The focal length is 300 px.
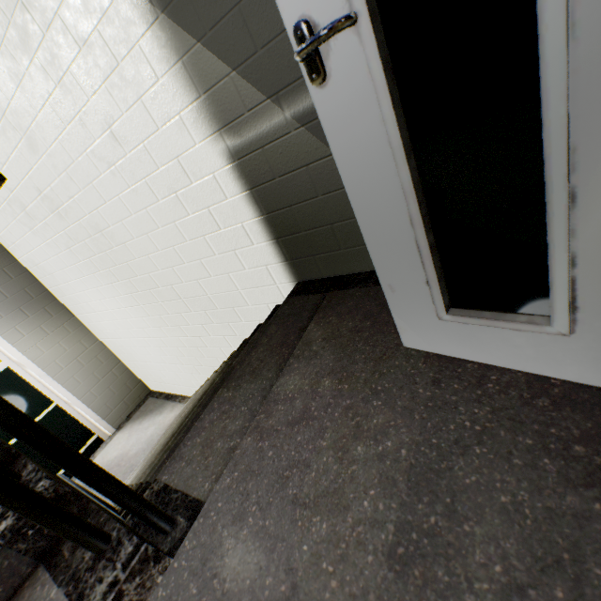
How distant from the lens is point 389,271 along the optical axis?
0.97 m

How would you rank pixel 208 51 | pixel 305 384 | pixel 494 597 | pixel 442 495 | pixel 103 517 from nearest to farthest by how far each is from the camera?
pixel 494 597, pixel 442 495, pixel 103 517, pixel 305 384, pixel 208 51

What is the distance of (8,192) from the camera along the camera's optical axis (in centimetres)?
300

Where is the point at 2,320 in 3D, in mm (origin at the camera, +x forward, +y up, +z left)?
(3893, -262, 3862)

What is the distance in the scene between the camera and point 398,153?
70cm

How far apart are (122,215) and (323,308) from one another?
191 cm

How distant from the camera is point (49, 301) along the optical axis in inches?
169

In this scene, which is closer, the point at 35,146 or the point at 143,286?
the point at 35,146

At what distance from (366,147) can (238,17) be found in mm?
1031

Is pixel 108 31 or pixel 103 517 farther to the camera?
pixel 108 31

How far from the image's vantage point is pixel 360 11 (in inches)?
22.6

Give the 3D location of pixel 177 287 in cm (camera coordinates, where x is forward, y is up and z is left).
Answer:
(280, 12, 114)

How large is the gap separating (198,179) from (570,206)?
1.84 meters

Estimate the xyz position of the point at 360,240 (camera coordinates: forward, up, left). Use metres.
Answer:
(1.68, 0.33, -0.33)

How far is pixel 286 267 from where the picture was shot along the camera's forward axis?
2.04 metres

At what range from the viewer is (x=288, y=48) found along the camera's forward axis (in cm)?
125

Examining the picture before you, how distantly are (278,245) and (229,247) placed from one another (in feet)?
1.38

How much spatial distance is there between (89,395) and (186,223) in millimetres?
3943

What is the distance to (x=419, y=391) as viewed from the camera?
3.28 ft

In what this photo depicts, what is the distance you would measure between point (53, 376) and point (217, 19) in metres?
4.89

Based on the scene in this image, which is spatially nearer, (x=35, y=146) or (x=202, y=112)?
(x=202, y=112)

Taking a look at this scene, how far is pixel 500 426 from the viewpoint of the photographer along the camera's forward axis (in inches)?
31.9

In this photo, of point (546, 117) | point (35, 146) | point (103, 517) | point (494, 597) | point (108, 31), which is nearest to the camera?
point (546, 117)
